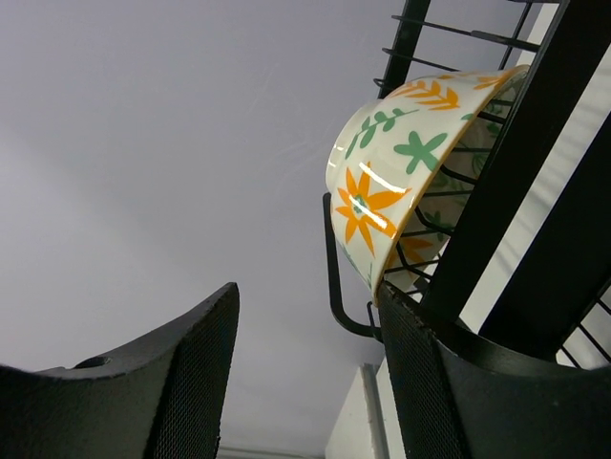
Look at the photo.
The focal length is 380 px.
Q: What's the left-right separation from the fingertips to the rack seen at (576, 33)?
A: 0.077 metres to the right
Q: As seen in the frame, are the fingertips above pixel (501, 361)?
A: yes
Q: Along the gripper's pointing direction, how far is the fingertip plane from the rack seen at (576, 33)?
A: 0.031 metres
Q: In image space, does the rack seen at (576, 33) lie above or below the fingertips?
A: above
